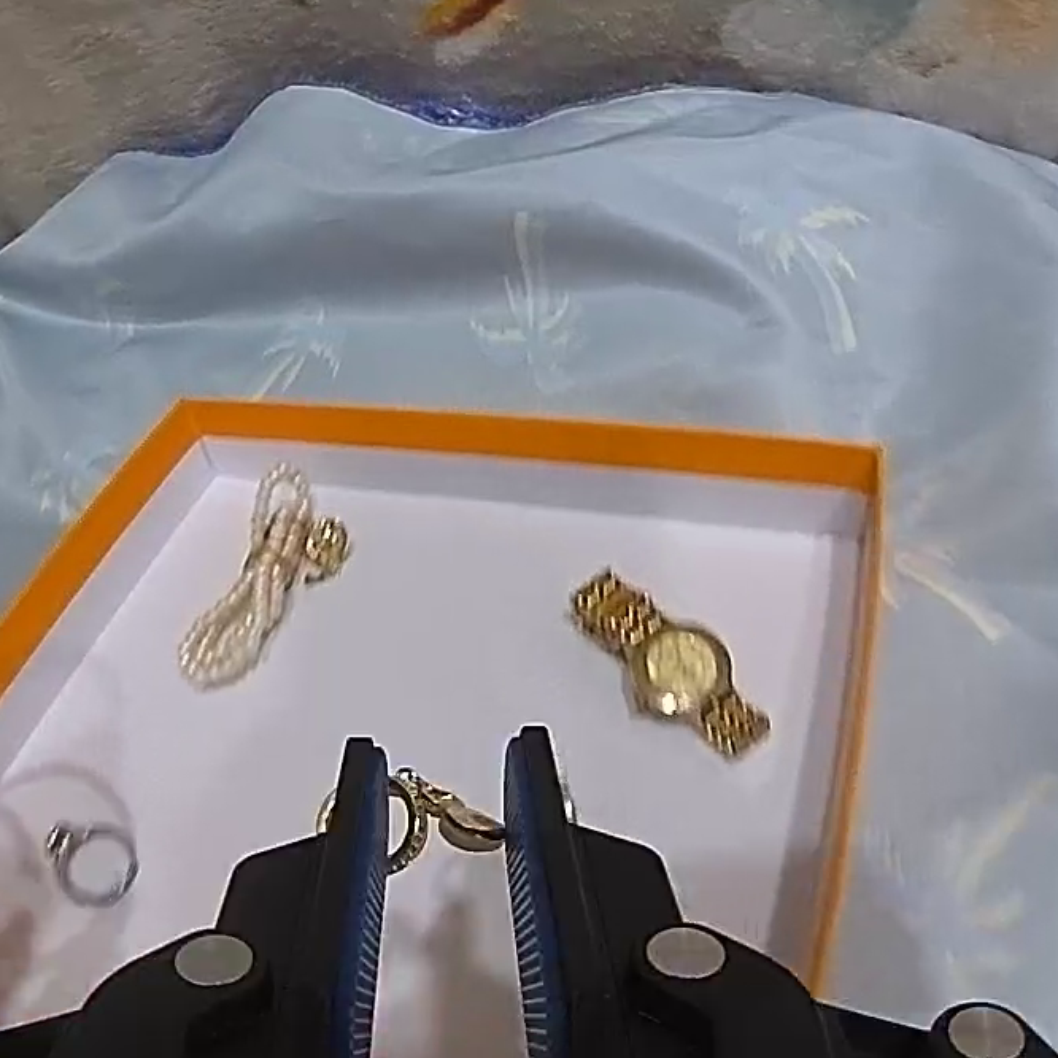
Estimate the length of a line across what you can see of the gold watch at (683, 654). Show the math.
True size ≈ 2.4 cm
Edges: (627, 693), (714, 634)
Size in pixels = √((714 - 627)² + (693 - 634)²) = 105 px
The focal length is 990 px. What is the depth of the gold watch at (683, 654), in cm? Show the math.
Depth = focal length × true size / size in pixels = 990 × 2.4 / 105 = 22.6 cm
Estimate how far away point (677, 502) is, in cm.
25.0
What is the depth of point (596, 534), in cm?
25.8
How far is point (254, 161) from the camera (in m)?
0.321
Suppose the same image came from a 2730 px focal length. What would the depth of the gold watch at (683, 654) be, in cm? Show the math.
Depth = focal length × true size / size in pixels = 2730 × 2.4 / 105 = 62.4 cm
